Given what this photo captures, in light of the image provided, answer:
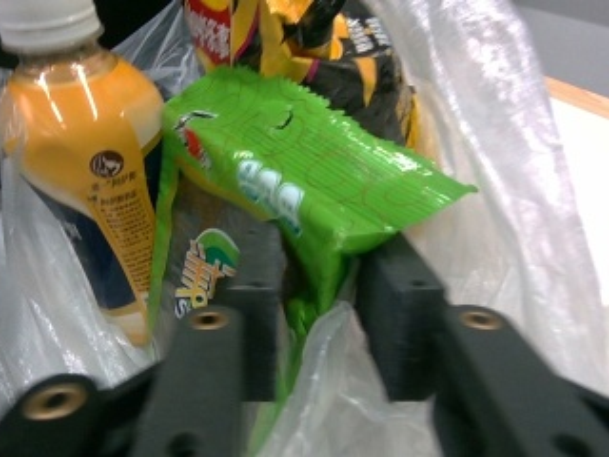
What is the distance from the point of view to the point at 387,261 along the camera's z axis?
0.083 metres

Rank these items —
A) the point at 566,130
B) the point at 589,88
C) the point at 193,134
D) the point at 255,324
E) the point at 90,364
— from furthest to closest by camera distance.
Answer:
the point at 589,88 → the point at 566,130 → the point at 90,364 → the point at 193,134 → the point at 255,324

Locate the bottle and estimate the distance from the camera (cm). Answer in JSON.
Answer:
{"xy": [88, 162], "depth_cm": 13.6}

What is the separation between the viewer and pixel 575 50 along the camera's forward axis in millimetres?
1279

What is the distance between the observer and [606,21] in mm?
1194

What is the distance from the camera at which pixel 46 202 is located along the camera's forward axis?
15.1 cm

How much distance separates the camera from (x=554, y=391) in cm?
5.6

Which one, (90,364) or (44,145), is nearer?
(44,145)

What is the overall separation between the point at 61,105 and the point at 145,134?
0.090 ft

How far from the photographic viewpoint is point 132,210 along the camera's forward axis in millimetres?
157

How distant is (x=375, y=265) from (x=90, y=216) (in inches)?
4.69

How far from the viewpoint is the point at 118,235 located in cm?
16.2

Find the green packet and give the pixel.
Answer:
(309, 172)

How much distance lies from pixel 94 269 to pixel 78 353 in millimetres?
51

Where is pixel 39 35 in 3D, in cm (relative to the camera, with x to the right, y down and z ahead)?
(-8.1, -5.9, 12.1)

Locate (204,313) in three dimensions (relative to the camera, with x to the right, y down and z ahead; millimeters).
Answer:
(-17, 15, 70)

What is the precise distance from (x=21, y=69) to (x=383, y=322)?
0.452 ft

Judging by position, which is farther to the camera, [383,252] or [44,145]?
[44,145]

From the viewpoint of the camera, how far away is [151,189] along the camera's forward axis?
6.25 inches
